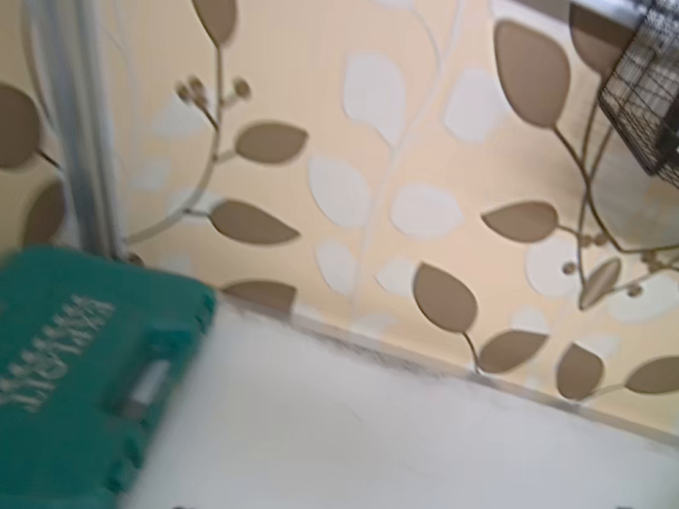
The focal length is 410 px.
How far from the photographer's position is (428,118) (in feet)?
1.40

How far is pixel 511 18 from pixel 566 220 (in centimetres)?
19.9

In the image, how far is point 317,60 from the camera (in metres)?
0.43

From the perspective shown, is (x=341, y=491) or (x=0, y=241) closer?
(x=341, y=491)

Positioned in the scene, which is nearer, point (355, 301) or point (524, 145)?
point (524, 145)

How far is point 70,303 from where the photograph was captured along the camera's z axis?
420 millimetres

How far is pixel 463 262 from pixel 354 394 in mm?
196

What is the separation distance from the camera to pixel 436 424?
1.490 ft

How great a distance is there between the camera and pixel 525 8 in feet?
1.19

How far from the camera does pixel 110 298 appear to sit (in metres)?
0.44

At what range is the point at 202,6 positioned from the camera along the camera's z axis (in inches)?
16.92

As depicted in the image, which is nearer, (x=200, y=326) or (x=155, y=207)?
(x=200, y=326)

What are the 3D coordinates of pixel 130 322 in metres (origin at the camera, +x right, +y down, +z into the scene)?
(-0.193, 0.063, 0.421)

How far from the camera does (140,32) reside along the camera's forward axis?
0.44 metres

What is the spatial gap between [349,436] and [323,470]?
4.7 cm

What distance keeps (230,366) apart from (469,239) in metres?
0.30

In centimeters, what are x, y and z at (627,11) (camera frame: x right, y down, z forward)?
(23.3, -18.3, 31.6)

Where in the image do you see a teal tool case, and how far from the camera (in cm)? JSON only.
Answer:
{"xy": [10, 375], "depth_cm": 36.0}
